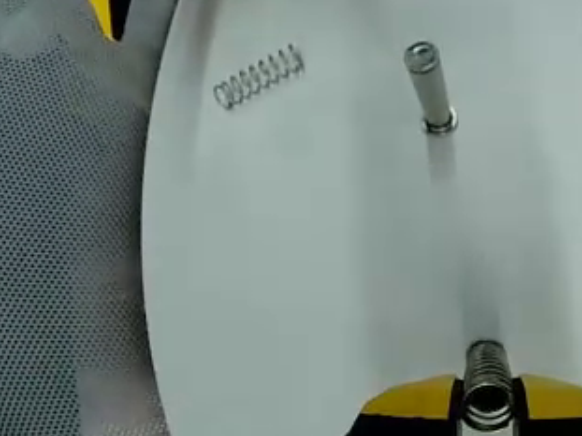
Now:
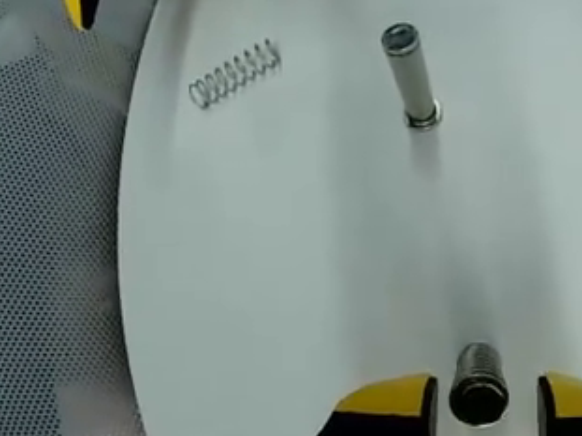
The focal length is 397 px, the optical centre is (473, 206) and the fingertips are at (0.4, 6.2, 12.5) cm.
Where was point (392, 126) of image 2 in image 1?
[410, 131]
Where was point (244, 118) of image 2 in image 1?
[268, 120]
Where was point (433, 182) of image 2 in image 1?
[448, 186]
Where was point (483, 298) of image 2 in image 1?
[495, 299]
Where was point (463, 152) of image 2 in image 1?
[478, 157]
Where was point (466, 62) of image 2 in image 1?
[482, 70]
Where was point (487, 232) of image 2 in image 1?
[500, 236]
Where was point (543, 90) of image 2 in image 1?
[554, 98]
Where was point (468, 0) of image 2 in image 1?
[485, 8]
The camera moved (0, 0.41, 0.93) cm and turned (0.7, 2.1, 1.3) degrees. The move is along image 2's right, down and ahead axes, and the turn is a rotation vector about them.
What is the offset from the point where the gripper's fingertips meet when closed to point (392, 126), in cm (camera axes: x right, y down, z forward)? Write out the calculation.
In image 1: (410, 131)
Lens distortion: too large to triangulate
Depth ≈ 16.9 cm
Right of the camera ≈ -3.6 cm
Down from the camera ≈ -3.5 cm
From the fingertips = (right, down, depth) - fingertips = (-3.6, -3.5, 16.9) - (0.4, 6.2, 12.5) = (-4.0, -9.7, 4.4) cm
Between the fingers? no
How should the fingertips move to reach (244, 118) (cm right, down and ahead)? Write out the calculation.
In image 1: (268, 120)
Lens distortion: too large to triangulate
Depth ≈ 17.1 cm
Right of the camera ≈ -11.5 cm
Down from the camera ≈ -4.4 cm
From the fingertips = (right, down, depth) - fingertips = (-11.5, -4.4, 17.1) - (0.4, 6.2, 12.5) = (-11.9, -10.6, 4.6) cm
Between the fingers? no
